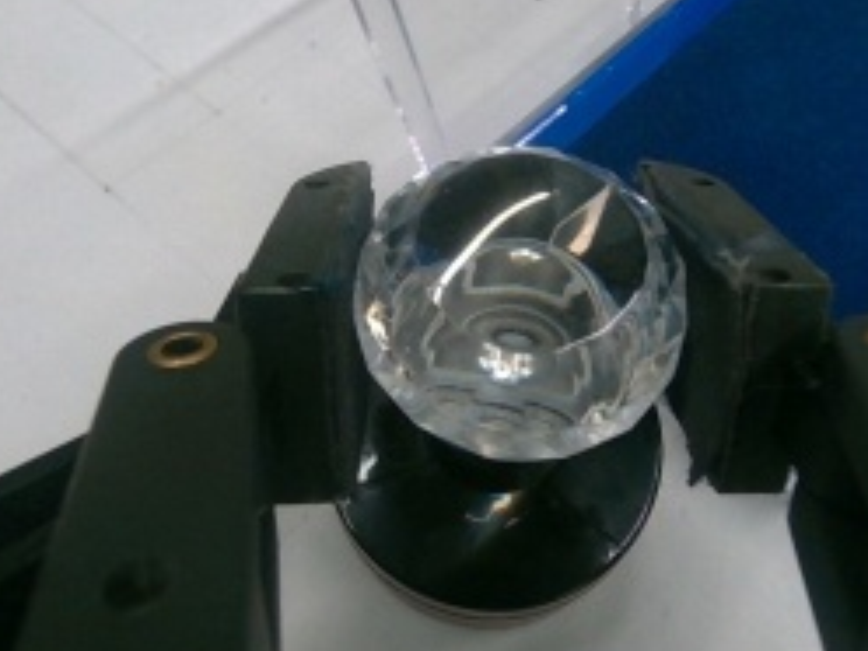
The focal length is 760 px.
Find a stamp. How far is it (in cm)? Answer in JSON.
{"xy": [519, 299], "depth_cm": 9.0}
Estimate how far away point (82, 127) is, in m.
0.172
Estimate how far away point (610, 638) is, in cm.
12.3
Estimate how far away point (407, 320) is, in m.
0.089
